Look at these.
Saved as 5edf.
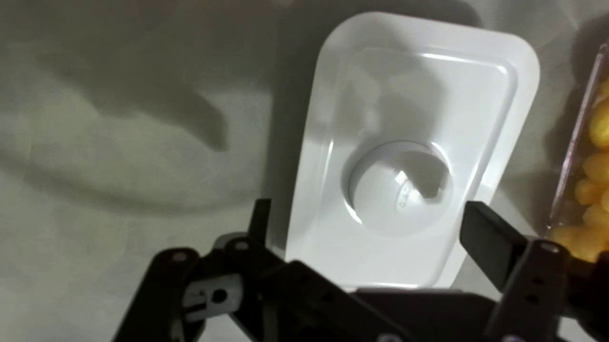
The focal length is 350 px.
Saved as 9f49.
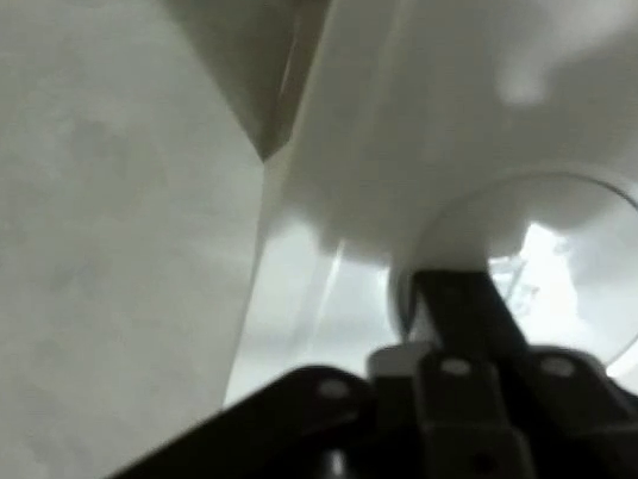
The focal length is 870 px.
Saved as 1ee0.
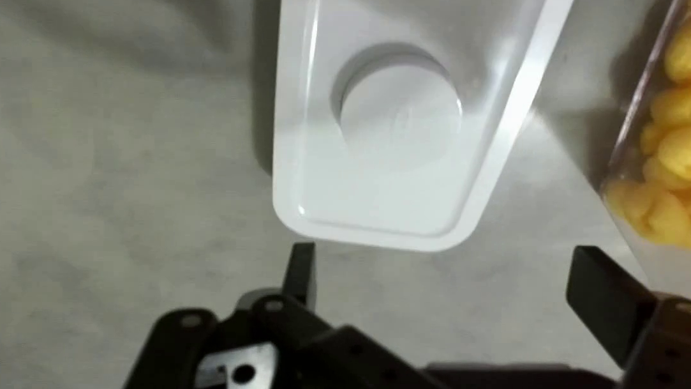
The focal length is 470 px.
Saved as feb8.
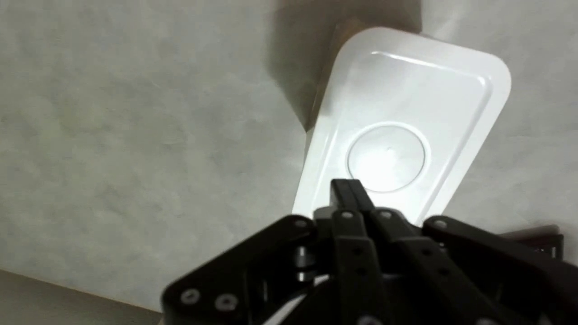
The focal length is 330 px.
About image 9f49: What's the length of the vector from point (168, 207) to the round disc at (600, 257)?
21 cm.
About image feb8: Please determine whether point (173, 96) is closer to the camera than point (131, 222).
Yep.
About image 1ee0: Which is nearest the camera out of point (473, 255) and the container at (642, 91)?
The container at (642, 91).
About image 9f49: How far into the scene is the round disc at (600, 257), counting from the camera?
17 cm.
